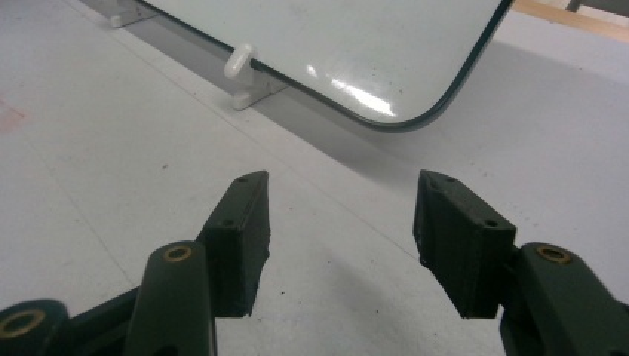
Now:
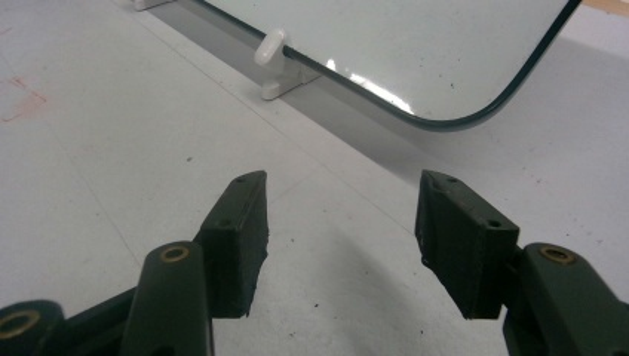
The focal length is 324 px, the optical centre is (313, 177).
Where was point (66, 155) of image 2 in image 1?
[45, 167]
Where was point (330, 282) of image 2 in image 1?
[296, 272]
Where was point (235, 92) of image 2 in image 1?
[208, 103]
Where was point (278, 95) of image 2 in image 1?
[248, 105]
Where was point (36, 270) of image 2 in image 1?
[18, 275]
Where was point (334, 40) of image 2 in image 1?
[297, 53]
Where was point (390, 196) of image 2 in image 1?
[352, 193]
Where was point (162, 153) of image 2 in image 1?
[139, 162]
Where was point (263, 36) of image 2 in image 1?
[232, 50]
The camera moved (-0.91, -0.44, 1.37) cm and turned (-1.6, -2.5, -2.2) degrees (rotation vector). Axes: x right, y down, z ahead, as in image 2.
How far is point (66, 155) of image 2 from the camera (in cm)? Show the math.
Same point in image 1: (45, 167)
Lens distortion: small
Without the rotation = (45, 167) rotated by (1.6, 2.5, 2.2) degrees = (68, 149)
Disparity in y = 149 − 155 = -6 px, too small to triangulate
Estimated depth ≈ 16.9 cm
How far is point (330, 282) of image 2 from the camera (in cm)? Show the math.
Same point in image 1: (296, 272)
Lens distortion: small
Without the rotation = (296, 272) rotated by (1.6, 2.5, 2.2) degrees = (307, 262)
Disparity in x = 307 − 330 = -23 px
Pixels from centre = 307 − 313 = -6 px
Depth = (focal length × move right − pixels from centre × move ahead) / disparity = (324 × (-0.91) − (-6) × 1.37) / (-23) = (-294.84 − (-8.22)) / (-23) = -286.62 / (-23) = 12.5 cm
